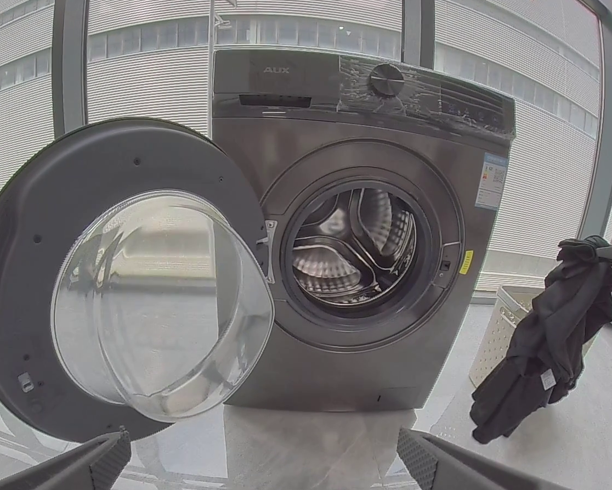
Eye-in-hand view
Let me know whether pixel (386, 151) is farther from the camera than 300 mm.
Yes
Guess how far pixel (150, 156) is from the lens. Reply in plain English.
283 mm from the camera.
Q: distance between pixel (386, 151) and pixel (204, 46)? Reply in plain English.
roughly 1036 mm
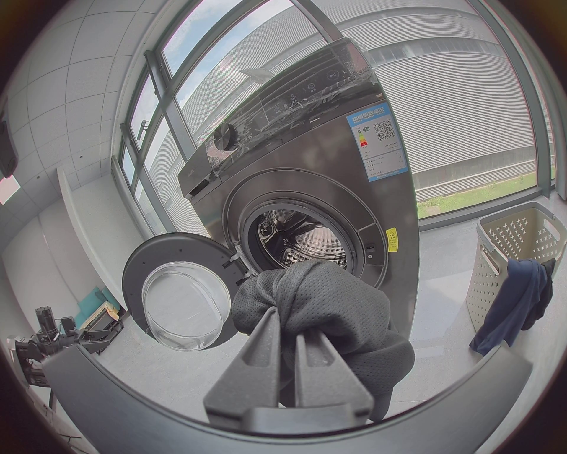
Let me know whether pixel (198, 126) is farther from the camera than 2300 mm.
No
Guess how far pixel (331, 192) is from the lens. Reply in plain English.
275 mm from the camera.
Q: distance between pixel (332, 107) and pixel (198, 126)? Reply in plain English.
roughly 1575 mm
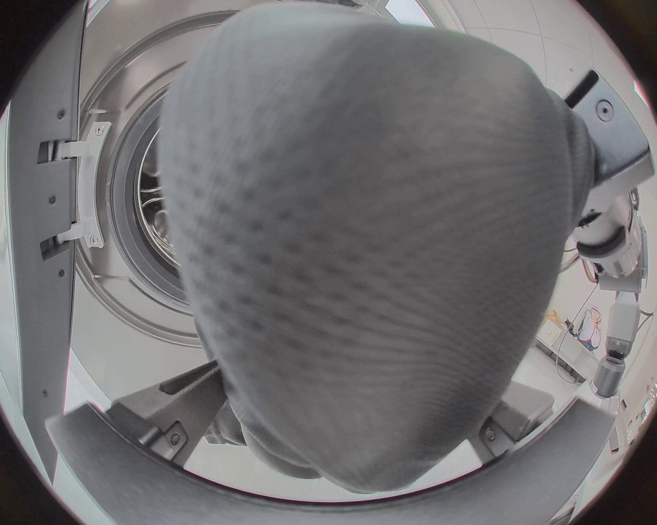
Let me know whether pixel (183, 321) is farther from the camera than 84 mm.
Yes
Guess how far pixel (169, 271) is from the lens. Reply in plain English.
207 mm from the camera.
Q: distance between pixel (183, 321) and pixel (169, 271)? Reply in plain English.
roughly 75 mm
